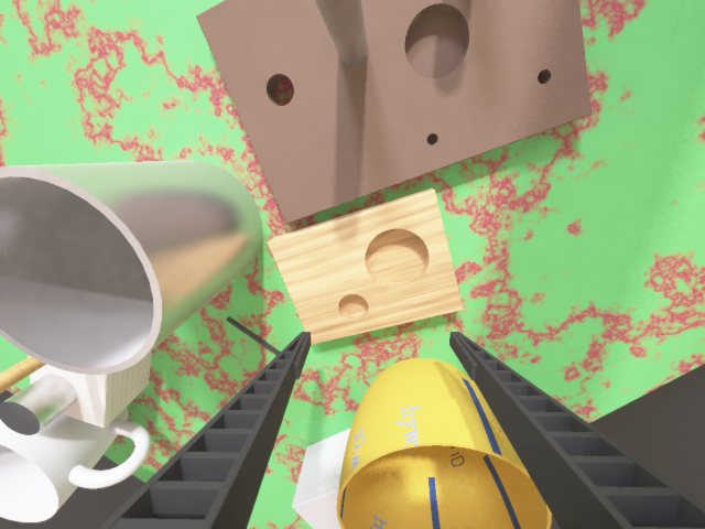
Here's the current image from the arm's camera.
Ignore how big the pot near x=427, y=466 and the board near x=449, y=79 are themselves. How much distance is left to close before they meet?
0.108 metres.
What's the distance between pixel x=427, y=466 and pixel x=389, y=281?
0.143 metres.
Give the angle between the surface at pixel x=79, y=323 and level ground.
90 deg.
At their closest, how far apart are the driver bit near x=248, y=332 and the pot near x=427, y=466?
0.049 metres.
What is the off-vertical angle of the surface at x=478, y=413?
4 deg.
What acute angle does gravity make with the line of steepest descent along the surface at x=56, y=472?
2 deg.
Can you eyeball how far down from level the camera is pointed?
69 deg.
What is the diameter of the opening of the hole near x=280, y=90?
0.014 metres.
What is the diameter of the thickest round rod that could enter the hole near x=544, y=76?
0.006 metres.
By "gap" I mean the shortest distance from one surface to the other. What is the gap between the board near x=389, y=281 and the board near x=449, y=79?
0.007 metres.
